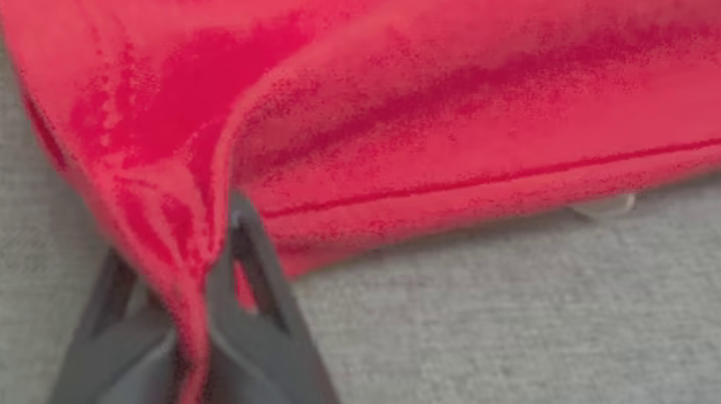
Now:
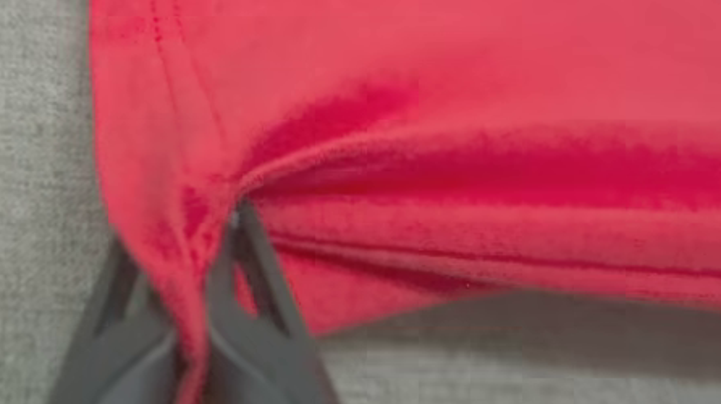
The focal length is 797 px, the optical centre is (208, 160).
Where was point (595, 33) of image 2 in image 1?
[510, 140]
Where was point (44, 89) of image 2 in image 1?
out of view
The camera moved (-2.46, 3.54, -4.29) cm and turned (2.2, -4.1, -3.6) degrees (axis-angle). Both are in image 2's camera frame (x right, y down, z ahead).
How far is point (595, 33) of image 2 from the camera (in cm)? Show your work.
In image 1: (510, 140)
Lens distortion: small
Without the rotation = (510, 140) rotated by (-2.2, 4.1, 3.6) degrees = (577, 192)
Parallax in y = 192 - 33 = 159 px
Pixels from centre = 192 - 160 = 32 px
Depth = (focal length * move down - pixels from centre * move ahead) / parallax = (797 * 3.54 - 32 * (-4.29)) / 159 = (2821.38 - (-137.28)) / 159 = 2958.66 / 159 = 18.6 cm
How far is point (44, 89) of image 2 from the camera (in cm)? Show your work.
In image 1: out of view, so can't triangulate
Estimated depth ≈ 14.6 cm
